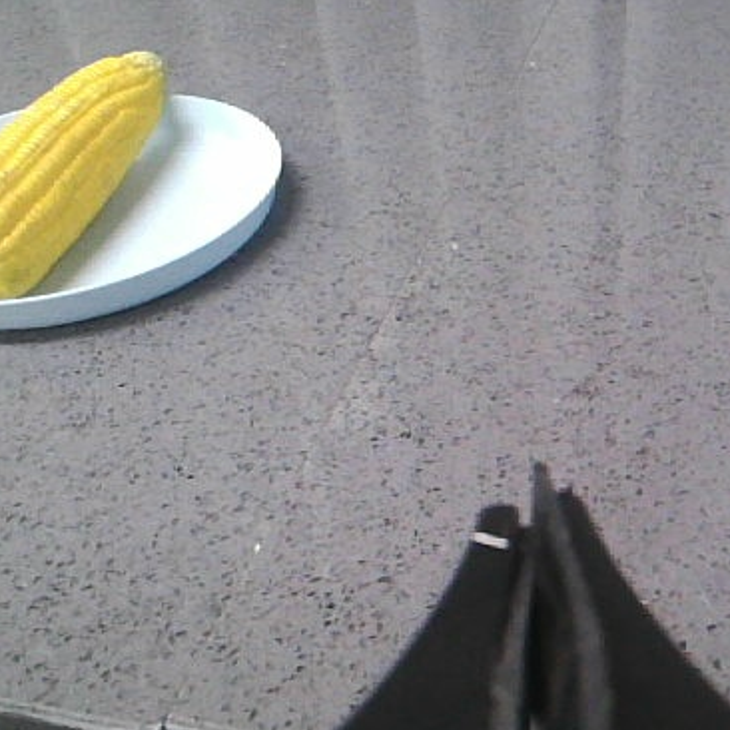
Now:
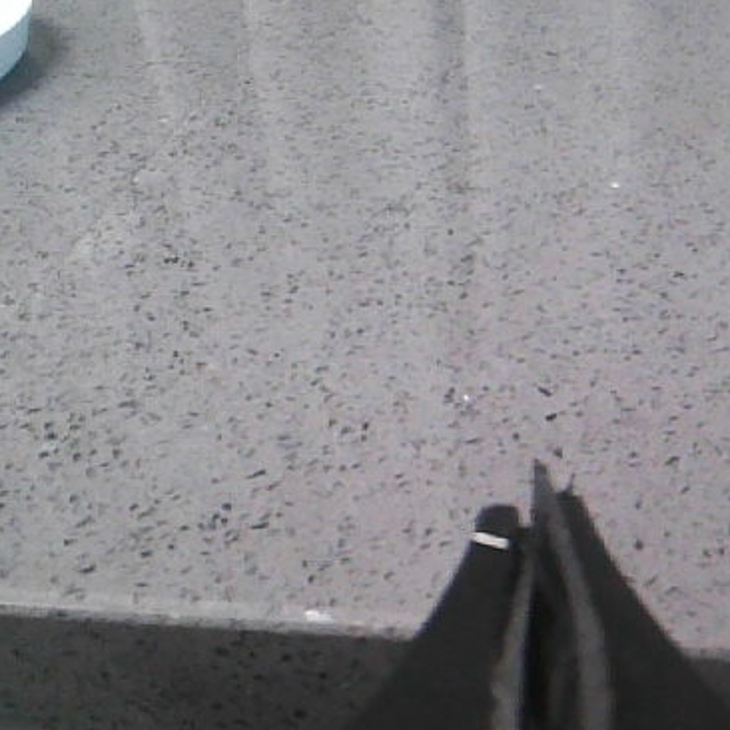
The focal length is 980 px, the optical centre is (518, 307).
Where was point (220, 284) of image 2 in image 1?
[445, 463]
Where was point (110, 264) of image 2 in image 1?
[359, 435]
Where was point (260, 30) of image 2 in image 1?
[460, 176]
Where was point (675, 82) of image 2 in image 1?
out of view
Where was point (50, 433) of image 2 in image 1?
[330, 603]
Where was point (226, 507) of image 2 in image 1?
hidden
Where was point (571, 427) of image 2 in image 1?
[728, 639]
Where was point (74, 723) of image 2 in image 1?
out of view
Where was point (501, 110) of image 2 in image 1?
[670, 283]
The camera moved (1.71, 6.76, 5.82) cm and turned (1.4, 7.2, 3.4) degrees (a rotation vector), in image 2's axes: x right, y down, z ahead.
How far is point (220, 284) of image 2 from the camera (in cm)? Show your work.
Match in image 1: (445, 463)
Lens distortion: small
With the camera's turn undone = (445, 463) rotated by (-1.4, -7.2, -3.4) degrees = (329, 498)
Disparity in y = 498 - 284 = 214 px
Pixels from centre = 498 - 307 = 191 px
Depth = (focal length × move down - pixels from centre × move ahead) / disparity = (980 × 6.76 - 191 × 5.82) / 214 = (6624.8 - 1111.62) / 214 = 5513.18 / 214 = 25.8 cm
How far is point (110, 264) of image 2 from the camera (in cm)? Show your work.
Match in image 1: (359, 435)
Lens distortion: small
With the camera's turn undone = (359, 435) rotated by (-1.4, -7.2, -3.4) degrees = (237, 477)
Disparity in y = 477 - 264 = 213 px
Pixels from centre = 477 - 307 = 170 px
Depth = (focal length × move down - pixels from centre × move ahead) / disparity = (980 × 6.76 - 170 × 5.82) / 213 = (6624.8 - 989.4) / 213 = 5635.4 / 213 = 26.5 cm
